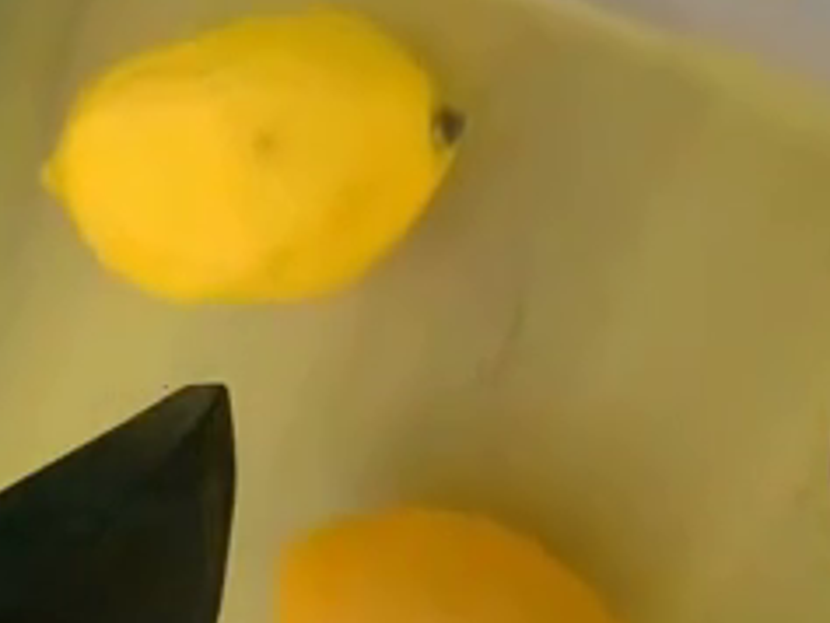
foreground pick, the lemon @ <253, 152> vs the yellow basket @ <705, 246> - The lemon
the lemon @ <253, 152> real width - 0.044 m
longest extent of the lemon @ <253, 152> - 0.062 m
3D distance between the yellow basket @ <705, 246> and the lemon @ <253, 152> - 0.083 m
